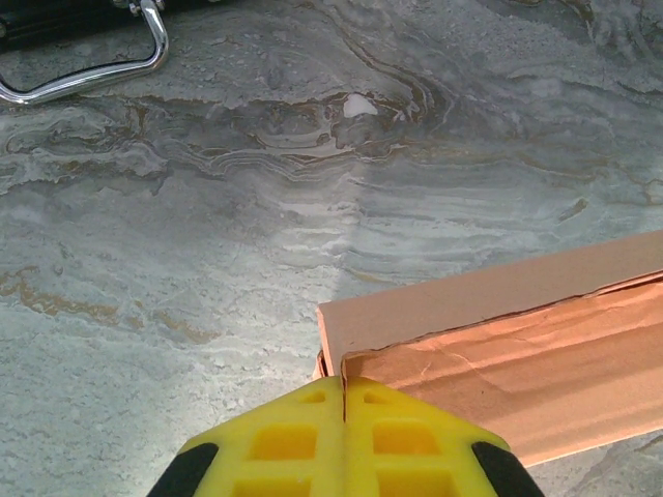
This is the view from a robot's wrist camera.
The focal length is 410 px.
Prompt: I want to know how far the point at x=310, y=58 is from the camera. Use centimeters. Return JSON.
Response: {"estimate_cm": 27.0}

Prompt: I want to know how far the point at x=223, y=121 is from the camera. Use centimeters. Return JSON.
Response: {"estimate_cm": 24.9}

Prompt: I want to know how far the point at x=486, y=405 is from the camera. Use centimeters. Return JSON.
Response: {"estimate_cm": 11.0}

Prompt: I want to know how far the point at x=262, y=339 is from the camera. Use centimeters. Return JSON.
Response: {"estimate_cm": 20.9}

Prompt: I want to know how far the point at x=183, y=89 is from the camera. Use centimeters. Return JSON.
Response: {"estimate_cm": 25.4}

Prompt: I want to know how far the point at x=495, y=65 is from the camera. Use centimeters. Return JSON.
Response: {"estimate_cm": 28.1}

